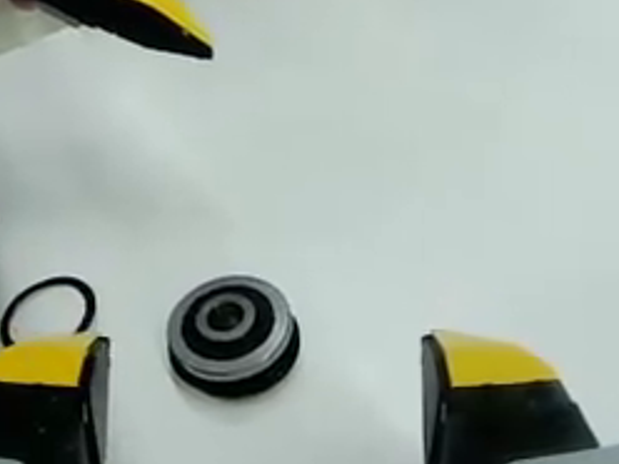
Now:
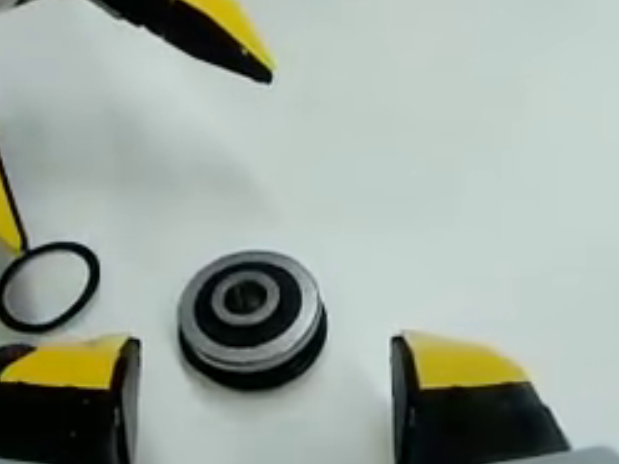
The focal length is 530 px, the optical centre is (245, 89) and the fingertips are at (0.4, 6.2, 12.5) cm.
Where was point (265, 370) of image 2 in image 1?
[245, 379]
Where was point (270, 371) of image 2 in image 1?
[249, 379]
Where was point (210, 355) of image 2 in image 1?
[196, 368]
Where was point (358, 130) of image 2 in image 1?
[325, 157]
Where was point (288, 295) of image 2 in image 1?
[262, 313]
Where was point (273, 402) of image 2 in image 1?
[254, 408]
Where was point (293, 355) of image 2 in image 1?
[269, 365]
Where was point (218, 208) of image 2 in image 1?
[194, 233]
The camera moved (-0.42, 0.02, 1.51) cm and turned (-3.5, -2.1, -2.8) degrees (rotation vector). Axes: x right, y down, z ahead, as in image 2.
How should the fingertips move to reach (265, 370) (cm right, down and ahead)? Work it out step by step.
Match in image 1: (245, 379)
Lens distortion: too large to triangulate
Depth: about 13.1 cm
Right of the camera: about 0.6 cm
Down from the camera: about 7.7 cm
Offset = (right, down, depth) - fingertips = (0.6, 7.7, 13.1) - (0.4, 6.2, 12.5) = (0.2, 1.5, 0.6) cm
Between the fingers? maybe
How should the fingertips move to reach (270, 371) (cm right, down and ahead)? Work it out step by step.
Match in image 1: (249, 379)
Lens distortion: too large to triangulate
Depth: about 13.1 cm
Right of the camera: about 0.7 cm
Down from the camera: about 7.8 cm
Offset = (right, down, depth) - fingertips = (0.7, 7.8, 13.1) - (0.4, 6.2, 12.5) = (0.3, 1.6, 0.6) cm
Between the fingers? maybe
